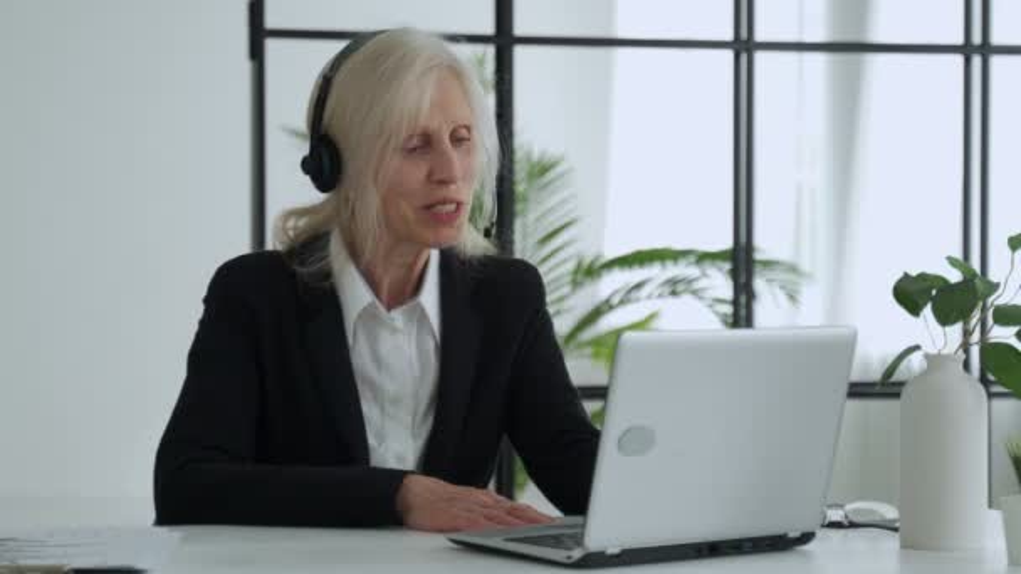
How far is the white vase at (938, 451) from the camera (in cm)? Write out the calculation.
Edges: (943, 353), (943, 550)
Actual span ≈ 24.2 cm
Apparent span = 550 − 353 = 197 px
Focal length ≈ 2510 px
Depth = focal length × actual span / apparent span = 2510 × 24.2 / 197 = 308.3 cm
